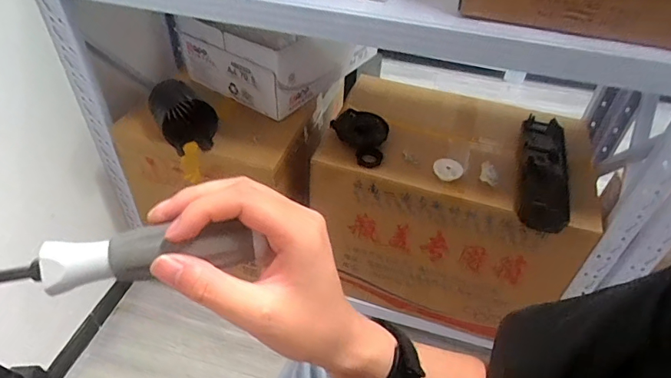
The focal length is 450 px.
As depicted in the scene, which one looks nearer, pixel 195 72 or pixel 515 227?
pixel 515 227

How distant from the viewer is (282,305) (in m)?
0.23

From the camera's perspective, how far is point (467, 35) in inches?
26.43

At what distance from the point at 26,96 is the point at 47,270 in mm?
1046

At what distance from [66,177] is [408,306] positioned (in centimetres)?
96.8

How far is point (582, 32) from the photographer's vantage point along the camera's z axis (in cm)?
64.0

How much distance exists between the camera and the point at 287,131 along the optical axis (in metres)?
1.16

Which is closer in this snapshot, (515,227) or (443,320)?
(515,227)

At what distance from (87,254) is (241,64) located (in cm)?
90.7

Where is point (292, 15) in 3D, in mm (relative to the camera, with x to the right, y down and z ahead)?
(-73, -297, 764)

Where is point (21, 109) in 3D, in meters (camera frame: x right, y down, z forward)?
(-0.753, -0.191, 1.069)

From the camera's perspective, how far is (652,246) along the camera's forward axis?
81.9 centimetres

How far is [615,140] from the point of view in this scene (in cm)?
106.9

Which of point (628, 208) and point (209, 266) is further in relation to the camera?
point (628, 208)

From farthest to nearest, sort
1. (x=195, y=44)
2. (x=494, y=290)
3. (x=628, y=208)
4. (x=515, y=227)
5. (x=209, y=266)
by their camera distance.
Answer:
1. (x=195, y=44)
2. (x=494, y=290)
3. (x=515, y=227)
4. (x=628, y=208)
5. (x=209, y=266)

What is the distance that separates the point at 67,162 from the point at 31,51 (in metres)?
0.30

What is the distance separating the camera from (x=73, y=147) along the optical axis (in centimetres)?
114.7

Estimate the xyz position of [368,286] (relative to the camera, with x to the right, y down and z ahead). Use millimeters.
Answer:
(89, 258, 1181)

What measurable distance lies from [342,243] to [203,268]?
89.1 cm

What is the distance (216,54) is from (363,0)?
52.7 cm

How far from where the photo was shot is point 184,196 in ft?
0.80

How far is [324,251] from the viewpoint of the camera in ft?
0.83

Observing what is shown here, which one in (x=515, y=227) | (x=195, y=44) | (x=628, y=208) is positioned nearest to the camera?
(x=628, y=208)
